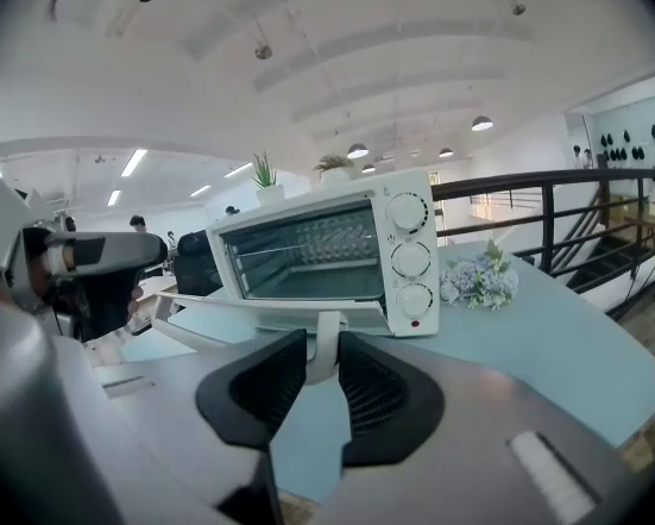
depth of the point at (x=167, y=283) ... 1.18 meters
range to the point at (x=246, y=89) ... 2.18 meters
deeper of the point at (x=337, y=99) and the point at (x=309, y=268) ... the point at (x=337, y=99)
